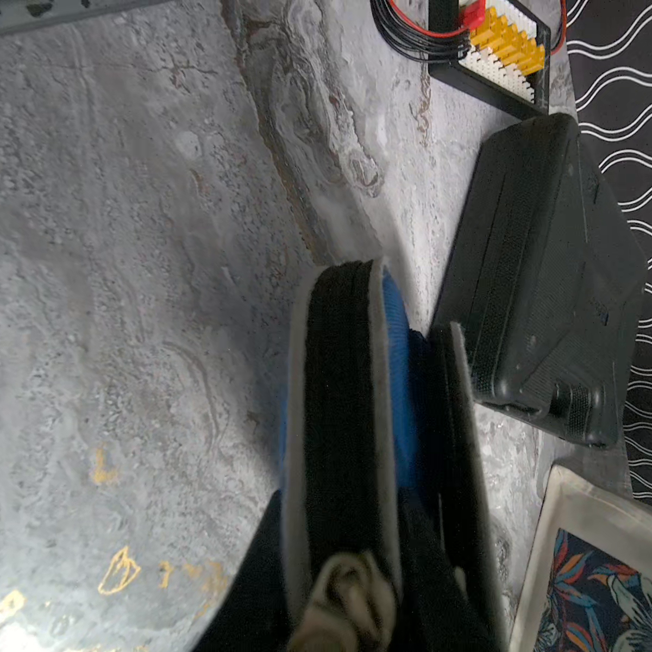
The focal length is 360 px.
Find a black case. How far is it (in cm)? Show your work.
Position in the image: (547, 265)
Edges: (520, 419), (568, 116)
Size in the image = sqrt((568 - 520)^2 + (419 - 116)^2) = 307 px
Actual size ≈ 19.5 cm
Distance = focal length * actual size / size in the image = 360 * 19.5 / 307 = 22.9 cm
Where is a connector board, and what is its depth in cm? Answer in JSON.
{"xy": [503, 69], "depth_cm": 28.0}
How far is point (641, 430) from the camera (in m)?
0.567
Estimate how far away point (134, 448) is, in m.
0.149
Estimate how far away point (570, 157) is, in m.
0.247
